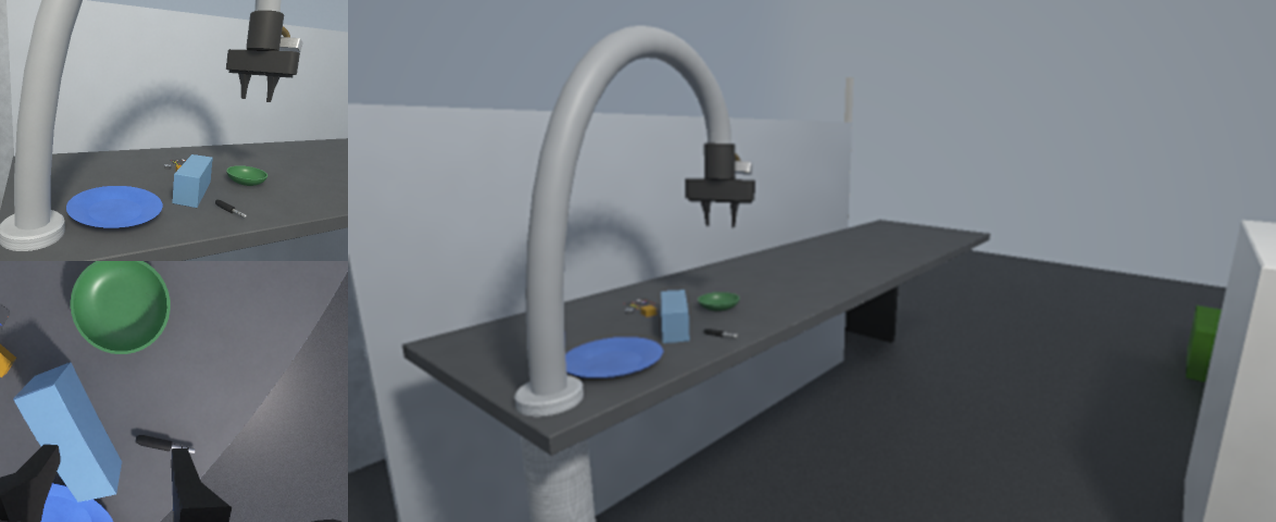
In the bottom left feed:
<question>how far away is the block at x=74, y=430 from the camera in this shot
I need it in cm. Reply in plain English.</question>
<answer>Approximately 27.7 centimetres.</answer>
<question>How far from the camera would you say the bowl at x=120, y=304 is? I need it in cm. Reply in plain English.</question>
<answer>Approximately 28.4 centimetres.</answer>
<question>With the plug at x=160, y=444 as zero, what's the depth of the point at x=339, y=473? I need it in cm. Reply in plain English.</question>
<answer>It's 107.5 centimetres deeper.</answer>
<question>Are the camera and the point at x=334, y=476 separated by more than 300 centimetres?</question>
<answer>No.</answer>
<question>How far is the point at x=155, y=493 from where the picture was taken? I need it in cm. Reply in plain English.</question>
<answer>The camera is 39.4 centimetres from the point at x=155, y=493.</answer>
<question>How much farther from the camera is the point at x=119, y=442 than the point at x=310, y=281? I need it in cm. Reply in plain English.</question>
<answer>About 7.0 centimetres.</answer>
